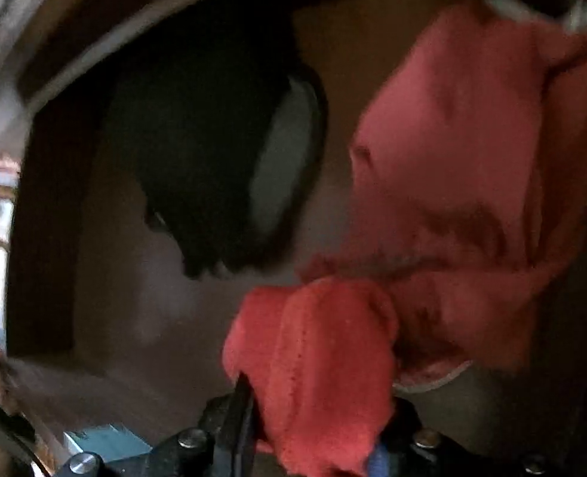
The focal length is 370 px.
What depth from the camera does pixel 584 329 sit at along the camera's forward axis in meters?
0.114

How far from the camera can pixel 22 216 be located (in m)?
0.268

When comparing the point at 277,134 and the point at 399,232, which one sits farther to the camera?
the point at 277,134

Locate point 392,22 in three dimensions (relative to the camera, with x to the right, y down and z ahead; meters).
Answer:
(0.054, -0.123, 0.177)

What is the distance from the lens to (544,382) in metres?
0.121

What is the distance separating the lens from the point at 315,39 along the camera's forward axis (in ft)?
0.665

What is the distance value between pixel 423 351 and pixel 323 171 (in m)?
0.113

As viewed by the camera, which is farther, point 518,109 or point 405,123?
point 405,123

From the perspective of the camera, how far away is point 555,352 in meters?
0.120

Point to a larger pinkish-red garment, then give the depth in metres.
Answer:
(481, 173), 0.103 metres

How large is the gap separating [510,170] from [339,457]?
0.094 meters

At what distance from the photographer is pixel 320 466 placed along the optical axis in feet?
0.273

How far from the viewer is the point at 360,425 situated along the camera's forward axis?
81 millimetres

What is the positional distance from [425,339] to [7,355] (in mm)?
348

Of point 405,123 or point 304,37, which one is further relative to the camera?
point 304,37

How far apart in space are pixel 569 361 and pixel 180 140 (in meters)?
0.232

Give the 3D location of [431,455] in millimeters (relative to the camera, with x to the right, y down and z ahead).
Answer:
(31, 48, 68)

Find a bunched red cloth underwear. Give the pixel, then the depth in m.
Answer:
[313,376], 0.088 m

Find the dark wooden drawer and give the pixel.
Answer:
(50, 220)

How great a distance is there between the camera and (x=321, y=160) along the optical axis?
7.77 inches
